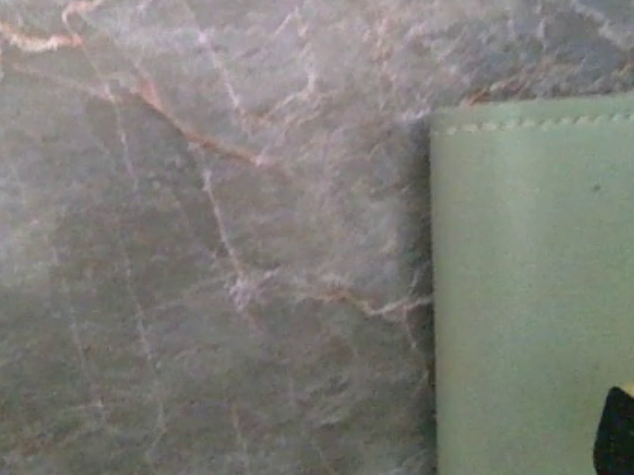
1. What distance along the pointing axis separates the jaws from the small sage grey-green card holder at column 629, row 237 in inches?
0.9 inches
2. In order to align with the small sage grey-green card holder at column 629, row 237, should the arm translate left or right?
right
3. In image space from the wrist cam, does the gripper go up or down toward the small sage grey-green card holder at column 629, row 237?
up
